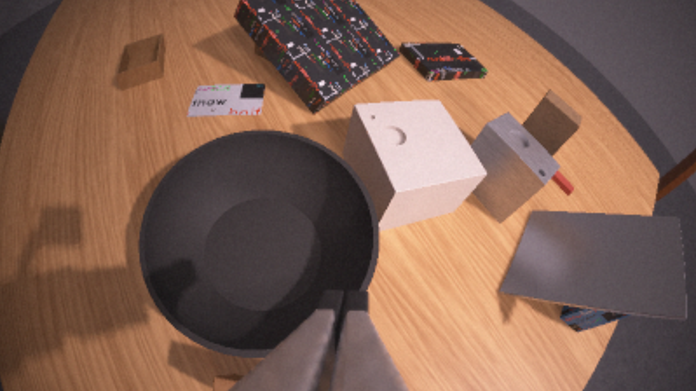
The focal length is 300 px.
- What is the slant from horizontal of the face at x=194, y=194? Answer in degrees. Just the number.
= 52
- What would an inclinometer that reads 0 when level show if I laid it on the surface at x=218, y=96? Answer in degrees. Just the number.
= 0
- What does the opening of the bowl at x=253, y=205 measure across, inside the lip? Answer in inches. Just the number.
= 6
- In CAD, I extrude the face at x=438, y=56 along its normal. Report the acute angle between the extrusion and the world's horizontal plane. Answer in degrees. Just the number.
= 90
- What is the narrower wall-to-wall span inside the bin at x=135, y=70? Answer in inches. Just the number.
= 2
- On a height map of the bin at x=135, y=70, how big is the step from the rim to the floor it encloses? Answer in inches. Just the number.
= 1
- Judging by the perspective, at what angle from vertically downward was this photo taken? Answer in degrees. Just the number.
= 33
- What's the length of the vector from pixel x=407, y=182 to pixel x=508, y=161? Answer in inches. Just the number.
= 4
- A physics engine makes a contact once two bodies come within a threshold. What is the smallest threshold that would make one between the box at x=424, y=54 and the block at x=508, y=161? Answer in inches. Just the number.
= 5
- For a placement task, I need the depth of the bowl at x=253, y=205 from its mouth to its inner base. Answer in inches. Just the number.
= 2
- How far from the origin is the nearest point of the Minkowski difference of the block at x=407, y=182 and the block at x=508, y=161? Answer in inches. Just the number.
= 1
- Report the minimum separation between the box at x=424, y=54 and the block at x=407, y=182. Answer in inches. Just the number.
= 5
